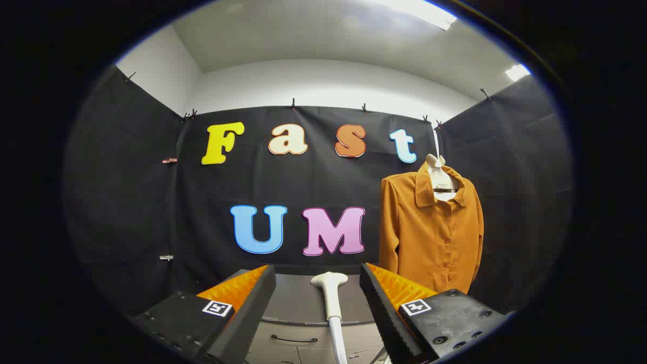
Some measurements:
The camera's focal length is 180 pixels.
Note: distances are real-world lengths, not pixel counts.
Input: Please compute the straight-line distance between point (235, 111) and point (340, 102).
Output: distance from point (235, 111) to point (340, 102) is roughly 0.800m
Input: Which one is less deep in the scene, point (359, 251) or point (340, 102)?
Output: Between point (359, 251) and point (340, 102), the one more in the foreground is point (359, 251).
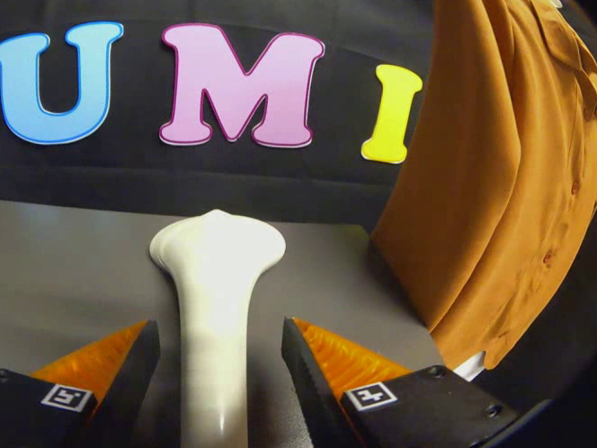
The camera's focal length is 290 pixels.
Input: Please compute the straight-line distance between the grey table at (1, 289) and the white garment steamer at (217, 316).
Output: distance from the grey table at (1, 289) to the white garment steamer at (217, 316) is roughly 0.199m
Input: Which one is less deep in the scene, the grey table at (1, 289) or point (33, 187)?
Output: Between the grey table at (1, 289) and point (33, 187), the one more in the foreground is the grey table at (1, 289).
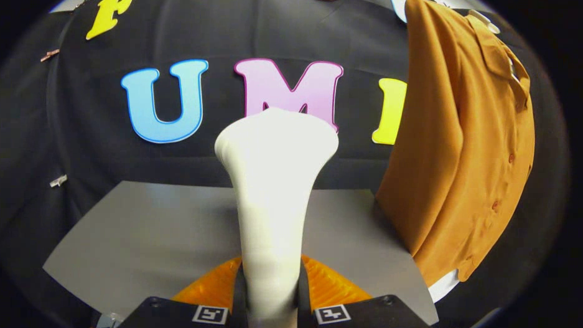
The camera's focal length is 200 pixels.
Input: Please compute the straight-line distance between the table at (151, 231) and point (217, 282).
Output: distance from the table at (151, 231) to point (217, 282) is roughly 0.214m
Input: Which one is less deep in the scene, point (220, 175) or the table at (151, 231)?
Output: Between point (220, 175) and the table at (151, 231), the one more in the foreground is the table at (151, 231).
